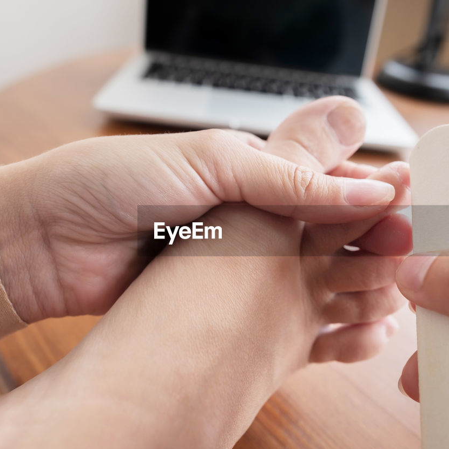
1. Before I go further, how long is the laptop keyboard, in millimeters? Roughly is fine. Digits only.
260
